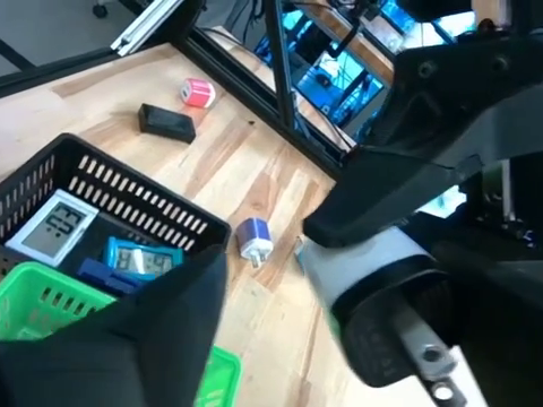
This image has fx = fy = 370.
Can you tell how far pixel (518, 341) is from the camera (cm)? about 6.8 centimeters
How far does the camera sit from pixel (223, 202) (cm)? about 43.3 centimeters
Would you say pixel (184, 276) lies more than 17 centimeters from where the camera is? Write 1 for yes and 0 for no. 0
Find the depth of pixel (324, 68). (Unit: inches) about 102.0 inches
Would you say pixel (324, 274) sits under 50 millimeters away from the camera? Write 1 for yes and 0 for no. 0
